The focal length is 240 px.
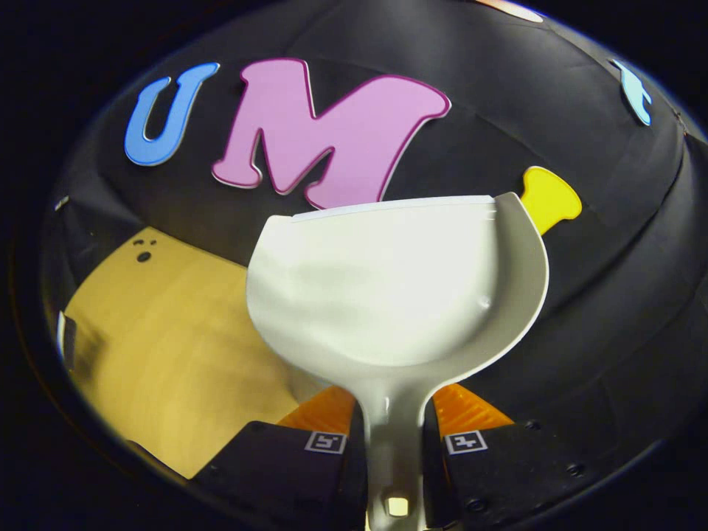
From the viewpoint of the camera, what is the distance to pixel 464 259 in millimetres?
146

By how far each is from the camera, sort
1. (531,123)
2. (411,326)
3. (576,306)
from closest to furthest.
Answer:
(411,326) → (531,123) → (576,306)

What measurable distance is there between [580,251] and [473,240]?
0.39 meters

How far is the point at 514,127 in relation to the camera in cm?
22.0

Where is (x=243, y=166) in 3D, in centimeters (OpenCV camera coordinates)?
(-20.4, -19.7, 35.2)

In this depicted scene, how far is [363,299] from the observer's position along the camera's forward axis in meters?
0.16

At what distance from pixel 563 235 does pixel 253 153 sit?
1.896ft

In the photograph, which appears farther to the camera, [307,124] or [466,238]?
[307,124]

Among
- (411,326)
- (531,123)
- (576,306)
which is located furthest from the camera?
(576,306)

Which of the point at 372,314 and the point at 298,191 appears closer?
the point at 372,314

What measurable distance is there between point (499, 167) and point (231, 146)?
445 mm

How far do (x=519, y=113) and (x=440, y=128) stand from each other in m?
0.13

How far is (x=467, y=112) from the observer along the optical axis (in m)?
0.23

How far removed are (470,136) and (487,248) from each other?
0.23 m

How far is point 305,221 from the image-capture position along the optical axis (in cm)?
18.6

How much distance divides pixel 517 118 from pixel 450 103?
0.334 ft

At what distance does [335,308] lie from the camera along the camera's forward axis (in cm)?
15.9

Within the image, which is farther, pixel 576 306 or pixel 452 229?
pixel 576 306

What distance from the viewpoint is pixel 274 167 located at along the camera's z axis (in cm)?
34.9

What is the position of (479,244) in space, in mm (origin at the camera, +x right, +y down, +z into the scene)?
(85, -17, 145)

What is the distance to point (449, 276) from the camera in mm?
146

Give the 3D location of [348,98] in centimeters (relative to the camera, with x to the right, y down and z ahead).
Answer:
(-2.1, -26.0, 24.8)

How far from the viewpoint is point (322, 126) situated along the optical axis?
0.29 meters
